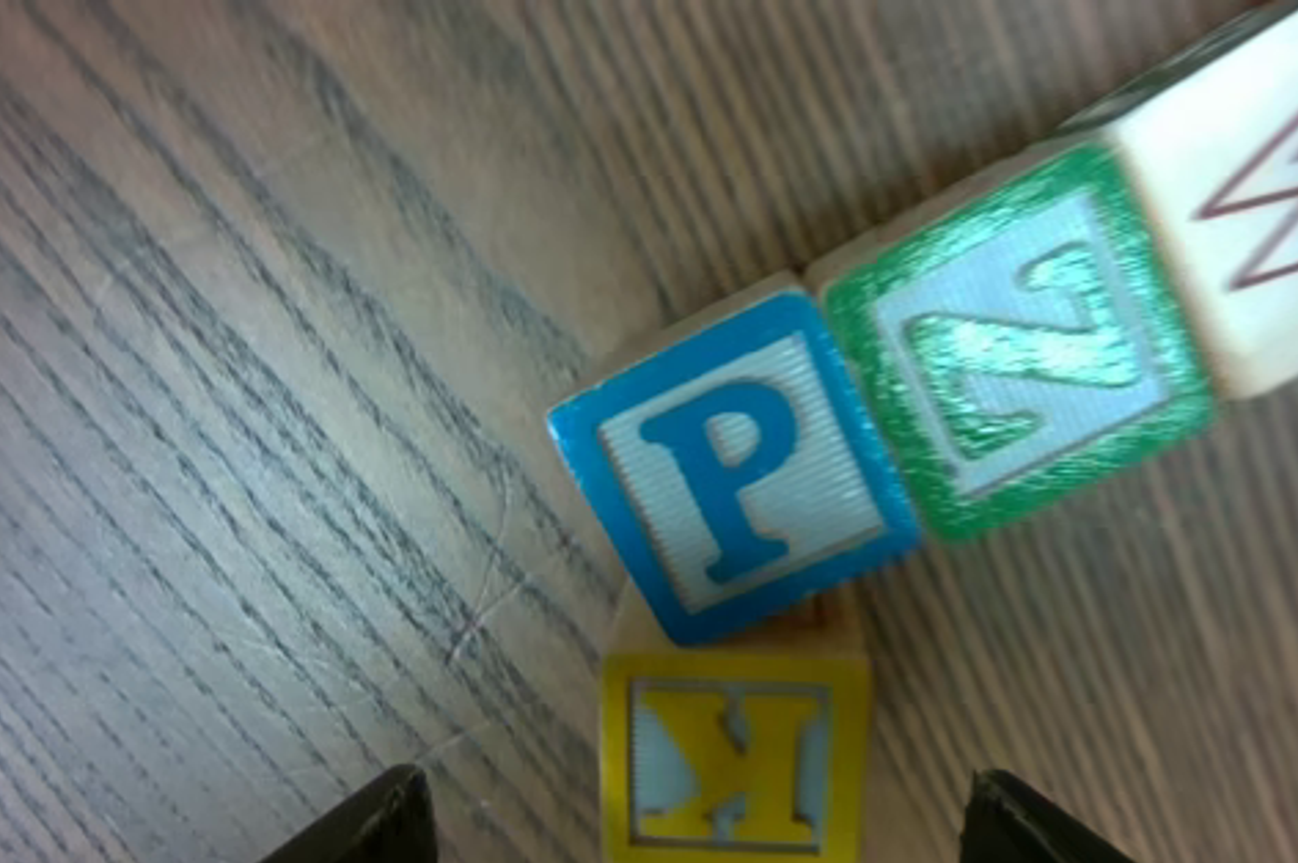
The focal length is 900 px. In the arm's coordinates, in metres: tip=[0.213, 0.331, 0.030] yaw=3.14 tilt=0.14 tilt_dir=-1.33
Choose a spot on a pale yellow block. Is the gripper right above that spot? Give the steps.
Pale yellow block: pixel (735, 715)
Where the gripper would land: (694, 780)
Offset right in the image ≈ 0.005 m
Offset up in the image ≈ 0.008 m
Image right, in the arm's axes = (cos(yaw), sin(yaw)) = (cos(3.14), sin(3.14)) = (-1.000, 0.002)
Image up, in the arm's axes = (-sin(yaw), cos(yaw)) = (-0.002, -1.000)
Move = offset right × image right + offset up × image up = 0.005 × (-1.000, 0.002) + 0.008 × (-0.002, -1.000) = (-0.005, -0.008) m
New position = tip + move = (0.213, 0.331) + (-0.005, -0.008) = (0.208, 0.323) m
Distance to move = √((-0.005)² + (-0.008)²) = 0.009 m
Lined up (within 0.02 m)? 0.009 < 0.02, so yes
